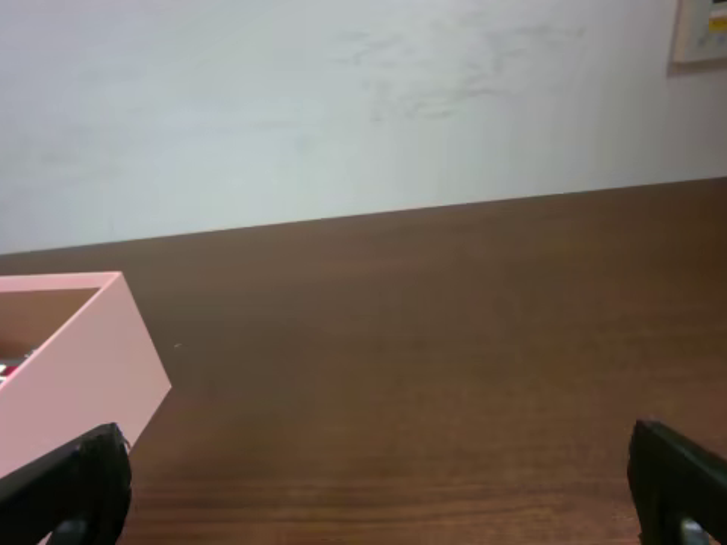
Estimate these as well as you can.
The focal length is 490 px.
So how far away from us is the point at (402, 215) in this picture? Around 59.6 centimetres
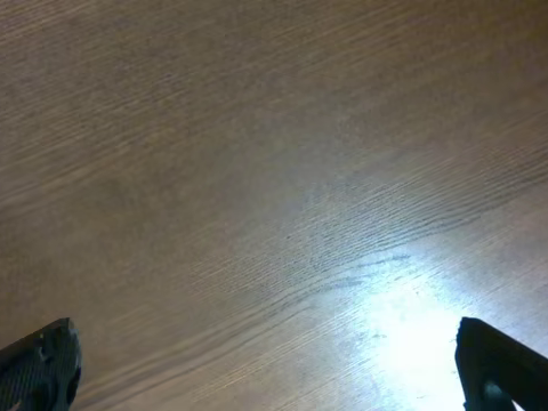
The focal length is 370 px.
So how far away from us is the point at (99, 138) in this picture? Around 25.3 centimetres
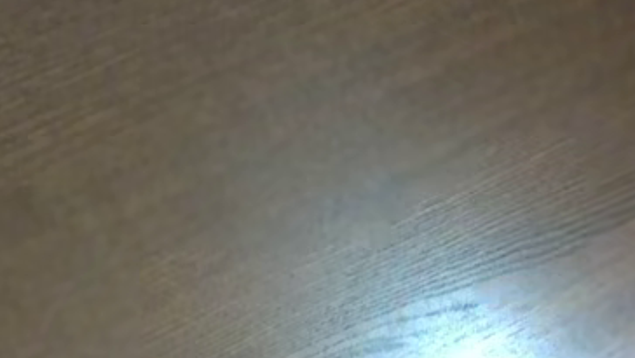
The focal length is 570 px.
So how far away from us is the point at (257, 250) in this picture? Around 28.9 centimetres
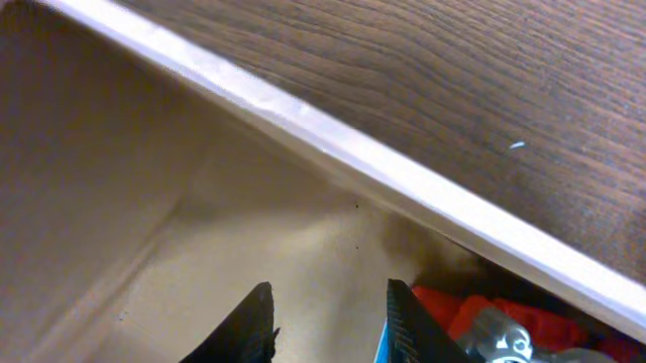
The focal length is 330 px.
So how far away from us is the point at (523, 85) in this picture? Around 13.5 centimetres
